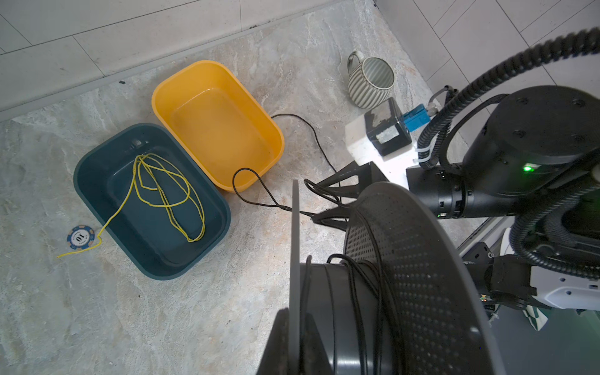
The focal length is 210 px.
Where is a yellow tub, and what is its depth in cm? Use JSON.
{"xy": [221, 130], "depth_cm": 45.8}
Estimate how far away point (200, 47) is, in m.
0.502
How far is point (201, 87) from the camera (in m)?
0.454
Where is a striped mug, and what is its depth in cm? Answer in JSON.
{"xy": [369, 85], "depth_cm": 47.4}
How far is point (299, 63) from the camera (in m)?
0.538
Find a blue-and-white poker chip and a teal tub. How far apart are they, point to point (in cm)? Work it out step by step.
Blue-and-white poker chip: at (80, 238), depth ≈ 37.1 cm
Teal tub: at (97, 163), depth ≈ 35.9 cm
Gap across the image ≈ 12.9 cm
Depth gap = 37.1 − 35.9 = 1.2 cm
Distance = √(gap across the image² + depth gap²) = √(12.9² + 1.2²) = 13.0 cm
